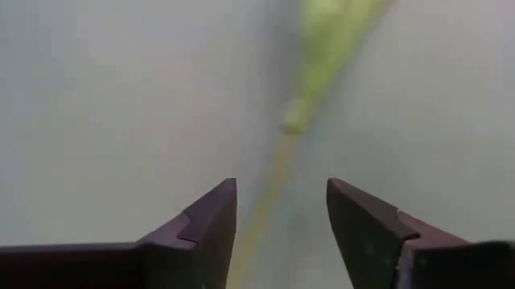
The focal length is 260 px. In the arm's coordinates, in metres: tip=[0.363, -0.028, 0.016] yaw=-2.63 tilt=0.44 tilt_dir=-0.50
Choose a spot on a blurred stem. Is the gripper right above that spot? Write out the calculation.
Blurred stem: pixel (273, 189)
Where the gripper would land: (294, 182)
Error right in the image: about -0.010 m
Error up in the image: about -0.004 m
Image right, in the arm's axes = (cos(yaw), sin(yaw)) = (cos(-2.63), sin(-2.63)) = (-0.872, -0.490)
Image up, in the arm's axes = (-sin(yaw), cos(yaw)) = (0.490, -0.872)
Move = error right * image right + error up * image up = -0.010 * (-0.872, -0.490) + (-0.004) * (0.490, -0.872) = (0.007, 0.008) m
Target = tip + move = (0.363, -0.028) + (0.007, 0.008) = (0.370, -0.020) m
Distance to move = sqrt(0.007^2 + 0.008^2) = 0.011 m
Lined up (within 0.02 m)? 0.011 < 0.02, so yes
